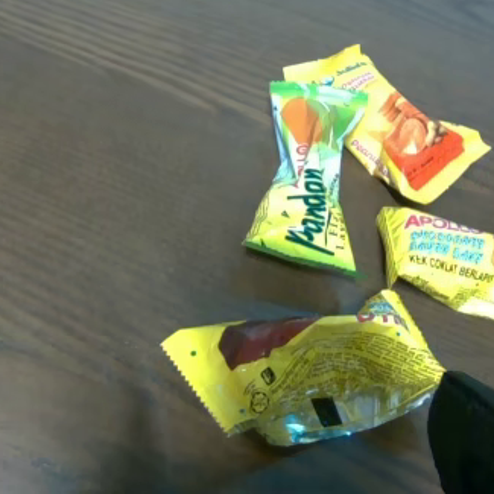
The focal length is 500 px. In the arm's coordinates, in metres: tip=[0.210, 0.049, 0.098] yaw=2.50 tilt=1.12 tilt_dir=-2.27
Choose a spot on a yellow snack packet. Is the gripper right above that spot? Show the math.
Yellow snack packet: at (304, 379)
Spot straight below the gripper: (156, 492)
Error right in the picture ~ 0.050 m
Error up in the picture ~ 0.034 m
Picture right, in the arm's axes = (cos(yaw), sin(yaw)) = (cos(2.50), sin(2.50)) = (-0.801, 0.598)
Picture up, in the arm's axes = (-sin(yaw), cos(yaw)) = (-0.598, -0.801)
Move = error right * picture right + error up * picture up = 0.050 * (-0.801, 0.598) + 0.034 * (-0.598, -0.801) = (-0.060, 0.003) m
New position = tip + move = (0.210, 0.049) + (-0.060, 0.003) = (0.150, 0.052) m
Length of the move = sqrt((-0.060)**2 + 0.003**2) = 0.060 m
Lined up (within 0.02 m)? 0.060 >= 0.02, so no
